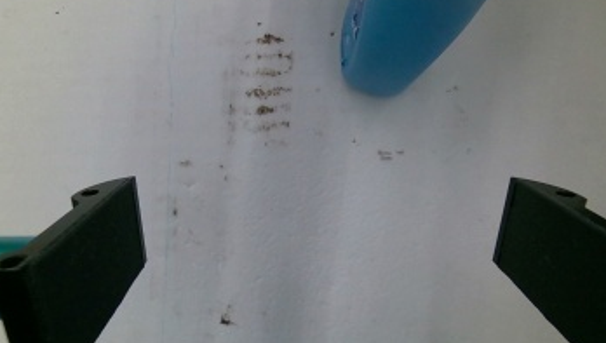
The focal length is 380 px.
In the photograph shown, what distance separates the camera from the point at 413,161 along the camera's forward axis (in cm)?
23.8

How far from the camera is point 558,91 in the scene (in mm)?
241

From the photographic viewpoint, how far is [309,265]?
0.773 feet

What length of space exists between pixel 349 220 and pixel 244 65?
0.12 m

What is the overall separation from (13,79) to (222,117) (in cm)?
14.2

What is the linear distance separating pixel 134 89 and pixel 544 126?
25.8 centimetres

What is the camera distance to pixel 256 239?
9.29 inches

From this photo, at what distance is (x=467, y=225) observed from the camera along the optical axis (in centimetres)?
23.7

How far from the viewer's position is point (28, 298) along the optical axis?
5.8 centimetres

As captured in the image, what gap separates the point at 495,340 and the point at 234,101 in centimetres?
22.0

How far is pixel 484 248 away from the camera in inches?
9.31

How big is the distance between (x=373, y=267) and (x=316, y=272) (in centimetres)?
3.6

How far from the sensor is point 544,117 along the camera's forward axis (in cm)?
24.0

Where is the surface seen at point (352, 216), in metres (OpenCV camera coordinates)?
(0.031, 0.028, 0.237)

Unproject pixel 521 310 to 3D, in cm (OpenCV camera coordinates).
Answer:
(13.4, 8.6, 23.5)

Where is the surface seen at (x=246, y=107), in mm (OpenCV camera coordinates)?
(-36, -41, 239)

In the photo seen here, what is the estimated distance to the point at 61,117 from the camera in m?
0.24

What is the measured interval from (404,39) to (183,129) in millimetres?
147
